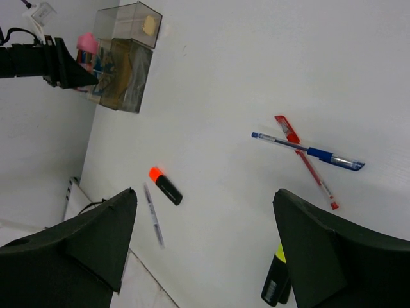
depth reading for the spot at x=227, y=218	42cm
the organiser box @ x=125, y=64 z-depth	57cm
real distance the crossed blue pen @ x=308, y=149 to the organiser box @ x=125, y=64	45cm
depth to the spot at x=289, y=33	37cm
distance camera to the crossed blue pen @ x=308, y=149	33cm
